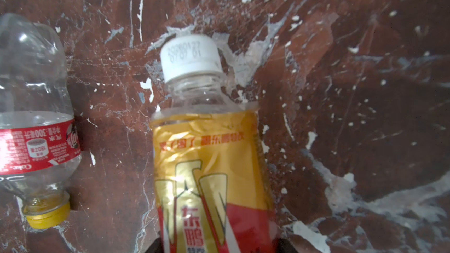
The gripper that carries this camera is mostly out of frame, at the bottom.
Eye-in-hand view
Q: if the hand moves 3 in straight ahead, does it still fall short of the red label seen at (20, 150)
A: no
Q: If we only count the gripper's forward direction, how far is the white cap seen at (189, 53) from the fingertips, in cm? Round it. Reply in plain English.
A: The axial distance from the jaws to the white cap seen at (189, 53) is 3 cm.
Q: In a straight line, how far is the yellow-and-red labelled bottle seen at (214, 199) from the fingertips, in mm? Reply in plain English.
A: Measured from the fingertips, the yellow-and-red labelled bottle seen at (214, 199) is 41 mm away.
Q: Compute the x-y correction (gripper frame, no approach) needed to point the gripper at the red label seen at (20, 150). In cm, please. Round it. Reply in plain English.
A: The sideways and vertical offset from the gripper's axis to the red label seen at (20, 150) is 14 cm left and 3 cm up.
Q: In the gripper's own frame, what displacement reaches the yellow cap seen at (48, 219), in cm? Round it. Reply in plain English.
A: Measured from the fingertips in gripper coordinates, the yellow cap seen at (48, 219) lies 15 cm left, 4 cm down and 6 cm forward.
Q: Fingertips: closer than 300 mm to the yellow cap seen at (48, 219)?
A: yes
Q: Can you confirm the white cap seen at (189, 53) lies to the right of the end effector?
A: no
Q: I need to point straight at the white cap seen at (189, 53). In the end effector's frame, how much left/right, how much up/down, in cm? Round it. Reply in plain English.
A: The sideways and vertical offset from the gripper's axis to the white cap seen at (189, 53) is 1 cm left and 9 cm up.
